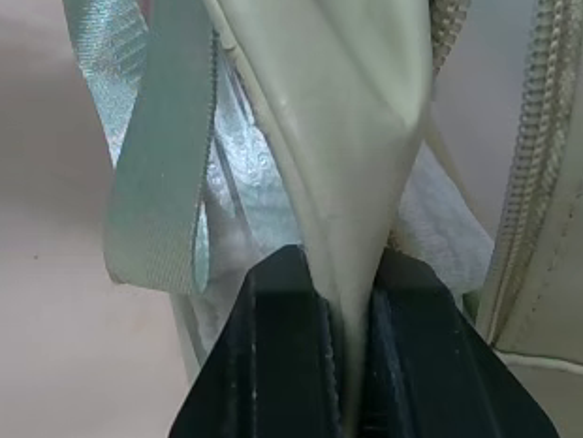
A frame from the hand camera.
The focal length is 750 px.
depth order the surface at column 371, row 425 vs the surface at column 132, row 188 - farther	The surface at column 132, row 188.
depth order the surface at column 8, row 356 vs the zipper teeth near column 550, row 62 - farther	The surface at column 8, row 356.
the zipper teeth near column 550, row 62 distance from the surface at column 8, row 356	0.180 metres.
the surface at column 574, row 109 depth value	0.084 metres.
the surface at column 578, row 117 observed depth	0.084 metres.
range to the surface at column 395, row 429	0.067 metres.
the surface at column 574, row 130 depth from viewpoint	0.085 metres.
